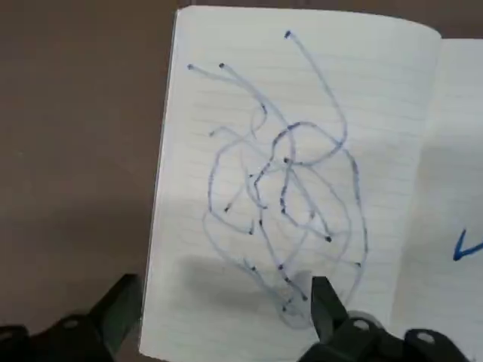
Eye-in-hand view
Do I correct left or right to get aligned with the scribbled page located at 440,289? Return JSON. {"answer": "right"}
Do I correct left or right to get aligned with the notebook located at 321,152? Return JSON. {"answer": "right"}
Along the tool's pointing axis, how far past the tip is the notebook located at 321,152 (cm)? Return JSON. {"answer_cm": 0.8}
